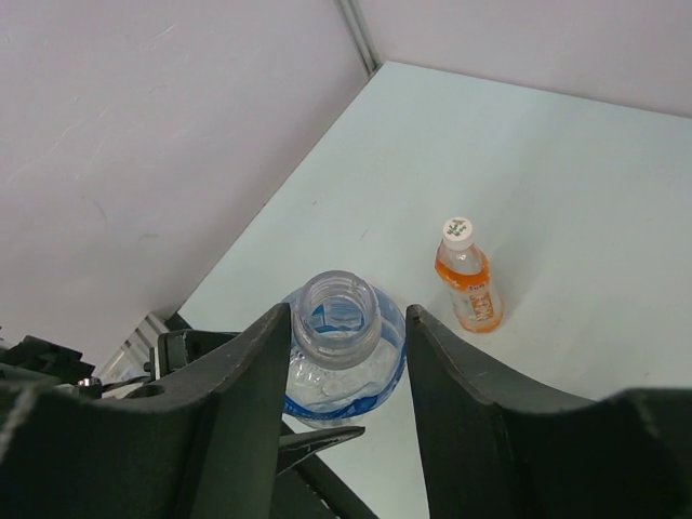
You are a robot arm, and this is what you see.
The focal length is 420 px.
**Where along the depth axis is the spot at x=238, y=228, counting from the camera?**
It's about 919 millimetres away.

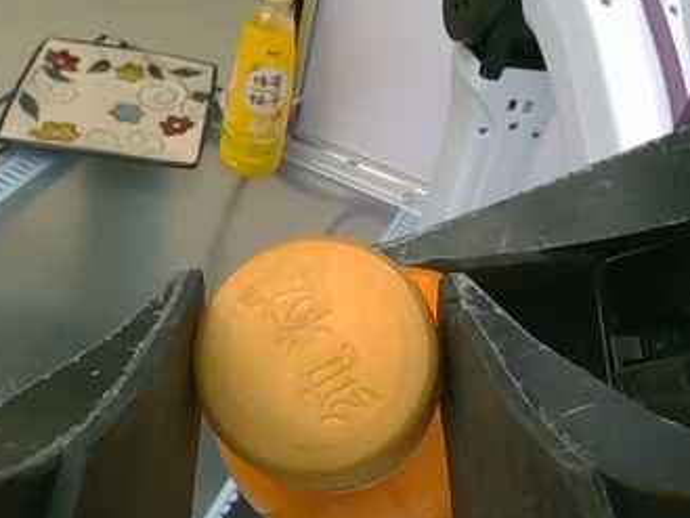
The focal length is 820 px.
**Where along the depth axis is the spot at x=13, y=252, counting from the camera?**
It's about 742 millimetres away.

